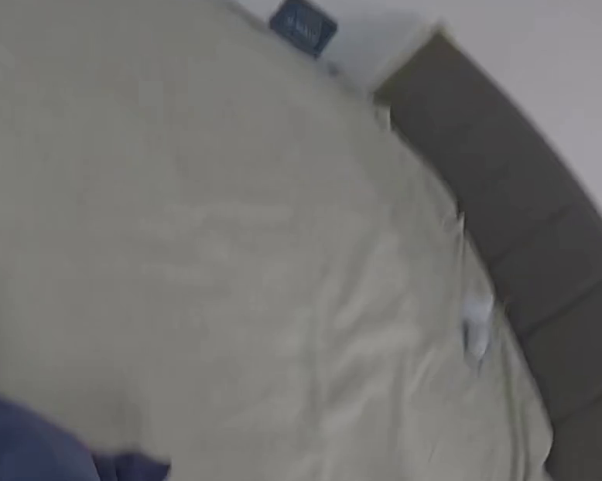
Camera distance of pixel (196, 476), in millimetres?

approximately 220mm

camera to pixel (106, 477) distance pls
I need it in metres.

approximately 0.167m

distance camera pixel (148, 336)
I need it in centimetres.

approximately 24.8cm

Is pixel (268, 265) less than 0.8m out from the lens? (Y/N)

Y

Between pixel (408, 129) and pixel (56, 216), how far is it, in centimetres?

approximately 100.0cm

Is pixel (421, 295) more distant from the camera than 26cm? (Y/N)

Y

